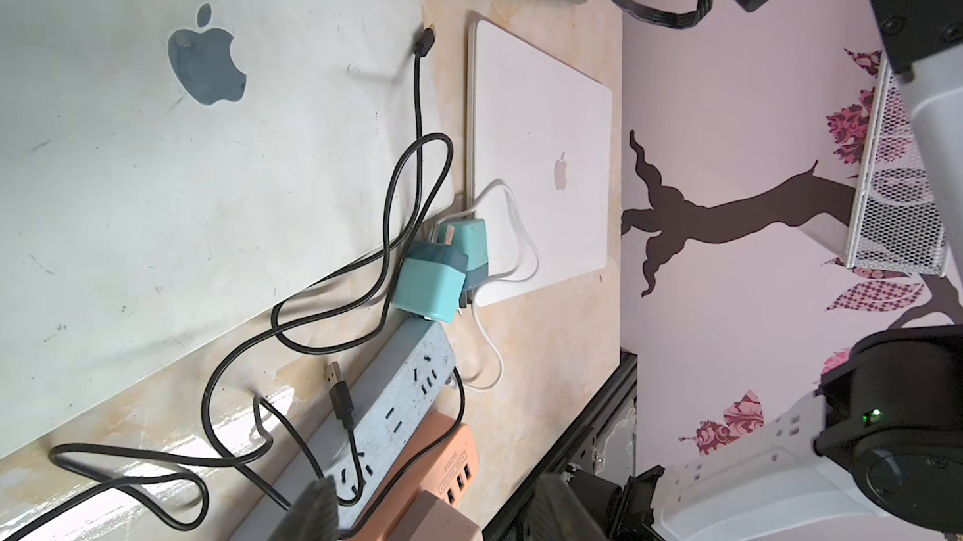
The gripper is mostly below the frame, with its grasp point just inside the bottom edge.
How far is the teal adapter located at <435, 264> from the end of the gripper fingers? ~7.6 inches.
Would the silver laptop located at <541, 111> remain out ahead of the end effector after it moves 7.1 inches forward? Yes.
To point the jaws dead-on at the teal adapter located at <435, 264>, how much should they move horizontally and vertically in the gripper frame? Right 0.2 inches, down 1.7 inches.
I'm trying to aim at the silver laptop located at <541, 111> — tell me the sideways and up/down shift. Right 4.2 inches, up 0.6 inches.
